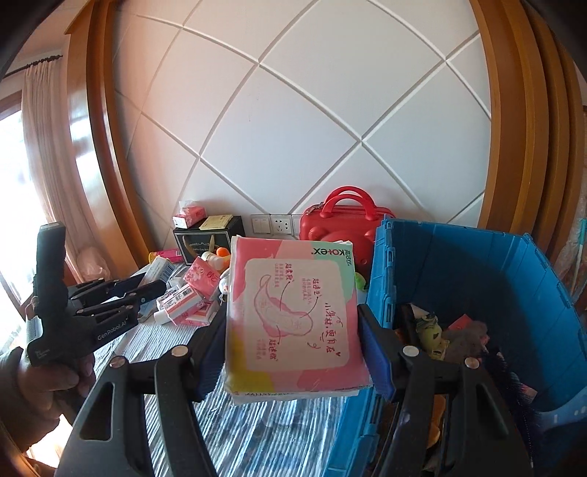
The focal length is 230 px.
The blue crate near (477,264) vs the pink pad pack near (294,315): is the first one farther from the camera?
yep
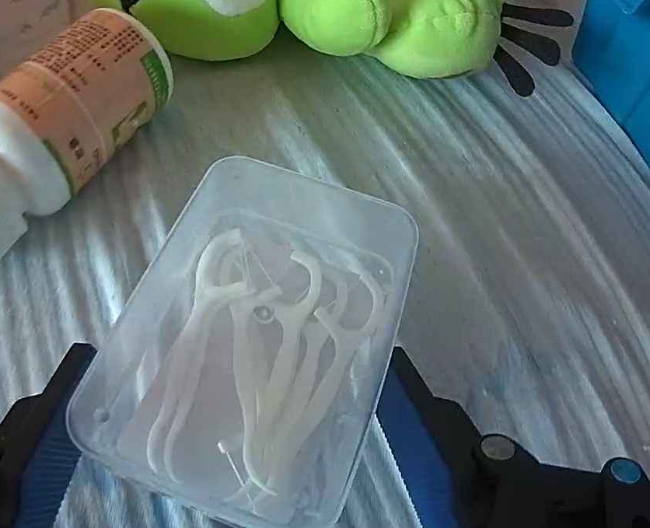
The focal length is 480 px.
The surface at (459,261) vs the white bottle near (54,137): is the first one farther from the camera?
yep
